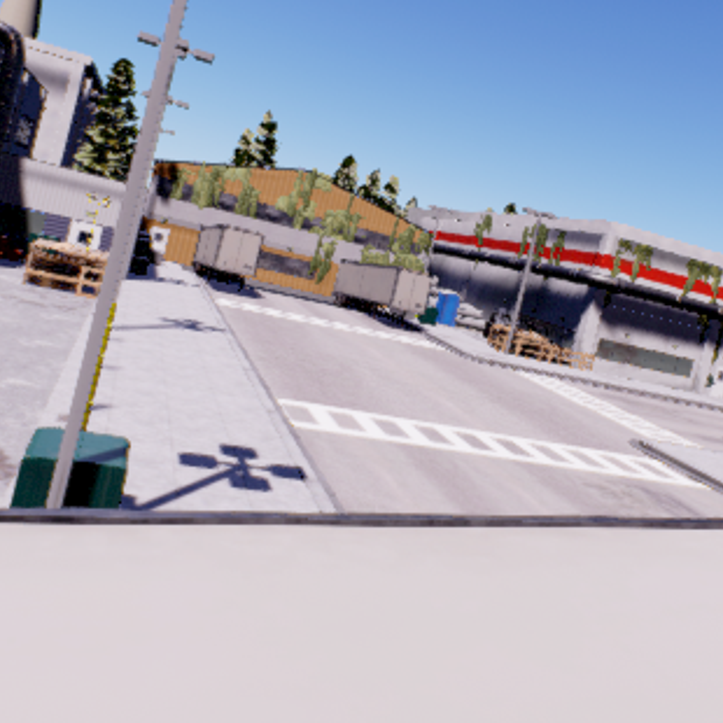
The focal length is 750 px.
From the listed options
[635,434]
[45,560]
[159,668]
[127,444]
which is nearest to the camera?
[159,668]

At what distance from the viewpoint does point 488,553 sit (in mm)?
2636

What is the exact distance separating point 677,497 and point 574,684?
2270cm

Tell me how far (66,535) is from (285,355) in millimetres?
28556

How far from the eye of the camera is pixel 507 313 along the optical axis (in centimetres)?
6523

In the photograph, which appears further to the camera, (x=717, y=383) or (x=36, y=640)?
(x=717, y=383)

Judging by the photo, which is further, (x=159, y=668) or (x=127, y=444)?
(x=127, y=444)

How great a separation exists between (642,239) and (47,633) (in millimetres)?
56173

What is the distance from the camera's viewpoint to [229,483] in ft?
47.1

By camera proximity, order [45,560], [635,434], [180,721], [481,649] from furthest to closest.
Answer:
[635,434], [45,560], [481,649], [180,721]

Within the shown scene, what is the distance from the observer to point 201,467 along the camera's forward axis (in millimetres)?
14885

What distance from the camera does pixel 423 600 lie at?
2.26 meters

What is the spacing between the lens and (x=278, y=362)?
2896 centimetres

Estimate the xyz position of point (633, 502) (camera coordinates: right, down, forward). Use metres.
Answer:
(7.59, 3.82, 20.76)

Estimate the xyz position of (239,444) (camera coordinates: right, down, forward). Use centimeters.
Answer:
(-257, 169, 1685)

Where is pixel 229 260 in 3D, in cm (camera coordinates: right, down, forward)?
(-816, -661, 4766)

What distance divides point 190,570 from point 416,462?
57.7 ft

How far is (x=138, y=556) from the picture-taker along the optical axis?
231cm

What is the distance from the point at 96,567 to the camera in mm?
2216

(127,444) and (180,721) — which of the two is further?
(127,444)

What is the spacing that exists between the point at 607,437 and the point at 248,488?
19.6 m

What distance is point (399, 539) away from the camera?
2655 mm

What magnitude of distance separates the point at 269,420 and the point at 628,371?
42314 mm
